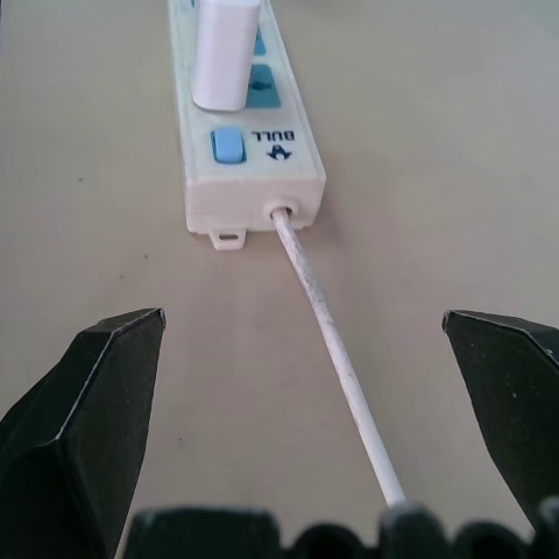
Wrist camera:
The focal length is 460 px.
Operator: How far from the camera would you say the power strip at (253, 162) is? No need to be exact. Spell it out.
Robot: eighteen centimetres
